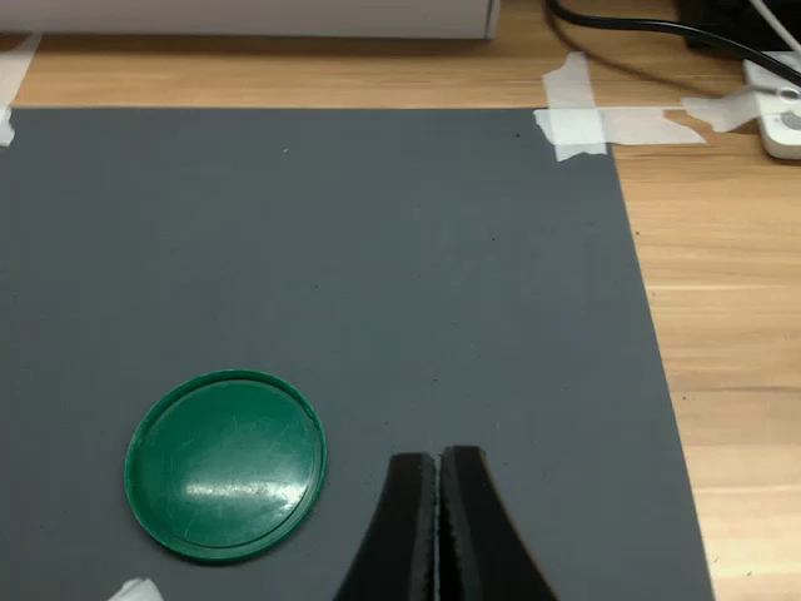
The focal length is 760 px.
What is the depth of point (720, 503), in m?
0.331
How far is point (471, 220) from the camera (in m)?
0.421
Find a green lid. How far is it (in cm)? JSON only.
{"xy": [227, 457], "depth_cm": 34.1}
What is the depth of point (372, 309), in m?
0.389
